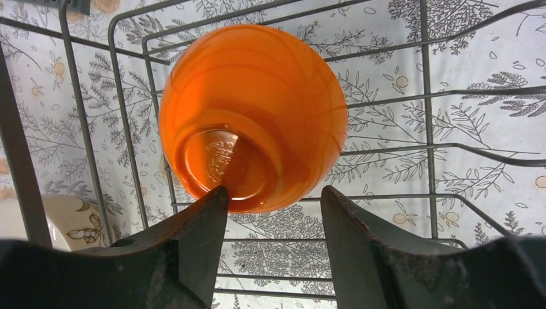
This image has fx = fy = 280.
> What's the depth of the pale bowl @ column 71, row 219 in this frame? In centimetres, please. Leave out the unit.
22.6
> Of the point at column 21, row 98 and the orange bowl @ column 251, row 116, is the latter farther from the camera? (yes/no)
No
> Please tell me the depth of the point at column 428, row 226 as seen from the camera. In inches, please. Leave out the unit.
7.8
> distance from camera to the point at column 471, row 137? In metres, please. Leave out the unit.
0.180
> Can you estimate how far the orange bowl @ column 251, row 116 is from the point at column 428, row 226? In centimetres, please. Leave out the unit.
15.5
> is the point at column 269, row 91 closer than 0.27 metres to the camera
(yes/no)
Yes
